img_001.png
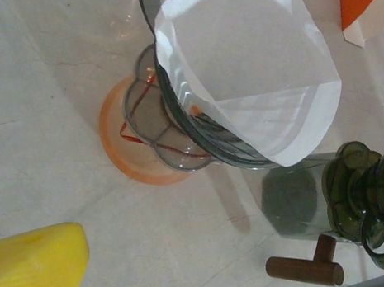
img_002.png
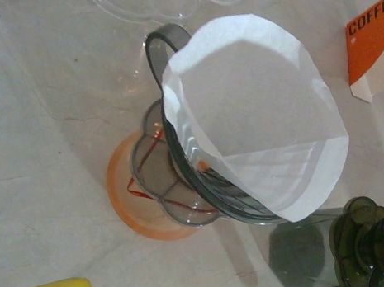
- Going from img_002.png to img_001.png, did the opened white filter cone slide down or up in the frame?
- Up
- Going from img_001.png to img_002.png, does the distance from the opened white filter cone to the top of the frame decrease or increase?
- Increase
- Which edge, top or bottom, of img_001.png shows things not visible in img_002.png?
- Bottom
